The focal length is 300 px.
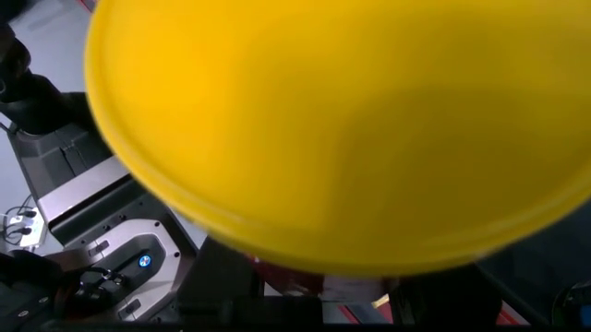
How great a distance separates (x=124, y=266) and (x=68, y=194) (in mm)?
145

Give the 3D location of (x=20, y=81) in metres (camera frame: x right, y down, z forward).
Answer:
(-0.399, -0.126, 0.447)

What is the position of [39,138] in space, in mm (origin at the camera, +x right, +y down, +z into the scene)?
(-421, -46, 505)

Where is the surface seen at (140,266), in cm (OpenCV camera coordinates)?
(-20.9, 13.9, 41.9)

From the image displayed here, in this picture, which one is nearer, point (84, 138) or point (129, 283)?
point (129, 283)

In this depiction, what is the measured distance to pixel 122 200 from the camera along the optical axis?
0.467m

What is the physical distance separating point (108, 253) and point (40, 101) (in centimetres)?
27.2

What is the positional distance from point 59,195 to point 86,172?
4.7cm

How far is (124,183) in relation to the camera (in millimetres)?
469

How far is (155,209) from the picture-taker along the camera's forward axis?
0.458 m

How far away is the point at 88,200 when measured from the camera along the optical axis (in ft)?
1.476

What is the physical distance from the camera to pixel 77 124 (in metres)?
0.521

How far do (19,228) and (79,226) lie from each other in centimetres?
115.1

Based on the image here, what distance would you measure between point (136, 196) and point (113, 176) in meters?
0.046

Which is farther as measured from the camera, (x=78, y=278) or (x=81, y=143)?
(x=81, y=143)

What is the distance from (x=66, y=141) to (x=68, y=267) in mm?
226

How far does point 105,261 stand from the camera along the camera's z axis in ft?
1.351

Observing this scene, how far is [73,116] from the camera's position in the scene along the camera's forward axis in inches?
20.71

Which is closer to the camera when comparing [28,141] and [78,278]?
[78,278]

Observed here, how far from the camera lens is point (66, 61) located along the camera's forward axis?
180.3 cm

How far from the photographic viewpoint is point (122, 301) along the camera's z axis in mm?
393
